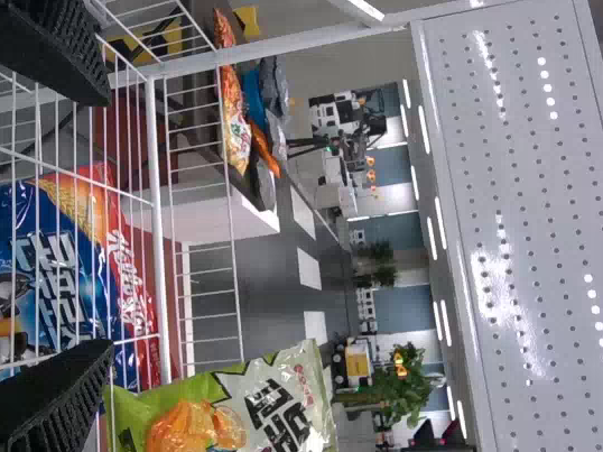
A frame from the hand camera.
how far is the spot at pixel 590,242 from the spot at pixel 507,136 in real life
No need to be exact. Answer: 14 cm
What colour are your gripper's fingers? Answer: My gripper's fingers are black.
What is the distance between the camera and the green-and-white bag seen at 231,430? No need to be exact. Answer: 44 cm
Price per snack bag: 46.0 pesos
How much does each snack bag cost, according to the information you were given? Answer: Each snack bag costs 46.0 pesos.
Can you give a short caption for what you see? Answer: Snack bags on a wire rack
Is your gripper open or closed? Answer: My gripper is open.
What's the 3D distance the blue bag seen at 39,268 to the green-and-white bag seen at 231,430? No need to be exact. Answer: 25 cm
